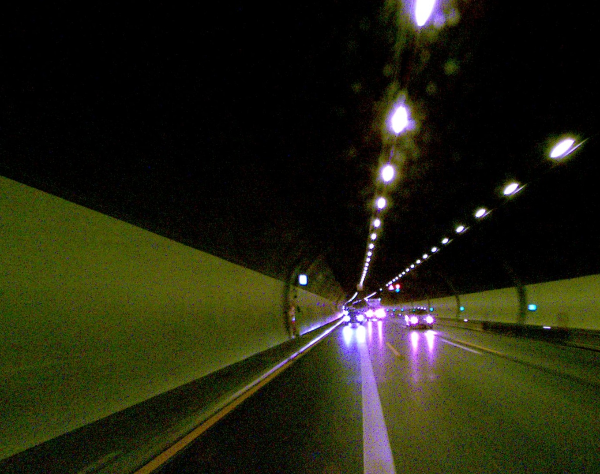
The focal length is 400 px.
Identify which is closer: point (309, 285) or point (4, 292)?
point (4, 292)

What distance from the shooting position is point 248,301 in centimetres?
1453

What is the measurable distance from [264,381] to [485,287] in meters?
34.3

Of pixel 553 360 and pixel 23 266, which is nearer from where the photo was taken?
pixel 23 266

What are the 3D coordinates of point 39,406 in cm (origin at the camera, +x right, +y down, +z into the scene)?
(-304, 203, 496)

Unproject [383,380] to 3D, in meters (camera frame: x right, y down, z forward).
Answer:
(1.92, 3.24, 8.53)

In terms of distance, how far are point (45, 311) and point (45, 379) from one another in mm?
858

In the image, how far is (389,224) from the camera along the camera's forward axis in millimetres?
30282

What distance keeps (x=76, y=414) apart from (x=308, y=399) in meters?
3.65

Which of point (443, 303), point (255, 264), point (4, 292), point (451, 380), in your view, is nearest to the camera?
point (4, 292)

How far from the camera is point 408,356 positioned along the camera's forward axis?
40.9 ft

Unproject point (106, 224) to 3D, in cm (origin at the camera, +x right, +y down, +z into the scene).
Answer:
(-282, -12, 669)

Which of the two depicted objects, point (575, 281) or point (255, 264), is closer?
point (255, 264)

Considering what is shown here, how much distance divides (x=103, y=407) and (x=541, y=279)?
27624 mm

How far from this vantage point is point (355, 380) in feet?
29.2

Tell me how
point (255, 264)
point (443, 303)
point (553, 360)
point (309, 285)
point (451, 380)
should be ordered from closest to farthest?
point (451, 380), point (553, 360), point (255, 264), point (309, 285), point (443, 303)

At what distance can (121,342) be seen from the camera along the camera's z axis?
6.89m

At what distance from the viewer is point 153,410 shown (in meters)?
6.67

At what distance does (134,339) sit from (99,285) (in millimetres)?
1222

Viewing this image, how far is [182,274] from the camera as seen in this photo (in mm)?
9398

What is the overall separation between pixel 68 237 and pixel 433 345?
1363 cm

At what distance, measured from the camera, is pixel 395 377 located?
28.9ft

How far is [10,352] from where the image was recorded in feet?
16.0
